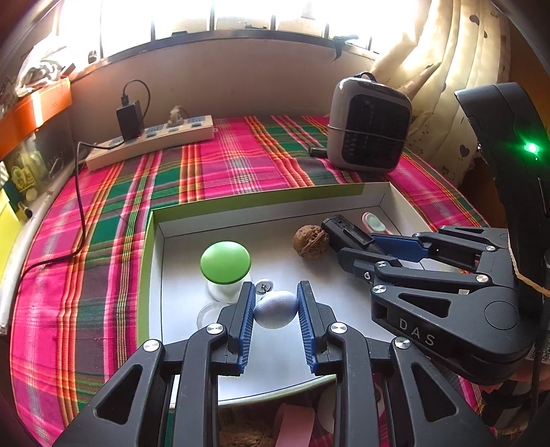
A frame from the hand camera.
**In this gripper camera view, is the walnut seen at 310,241 narrow enough to fit between fingers that open to 1 centimeter?
a: Yes b: No**
b: No

**To get to the walnut seen at 310,241, which way along the depth axis does the pale grey egg seen at 275,309 move, closer to the camera or farther from it?
a: closer b: farther**
b: farther

**Which vertical direction in the image is the pale grey egg seen at 275,309 from the walnut seen at 310,241? Choose up or down.
a: up b: down**
b: down

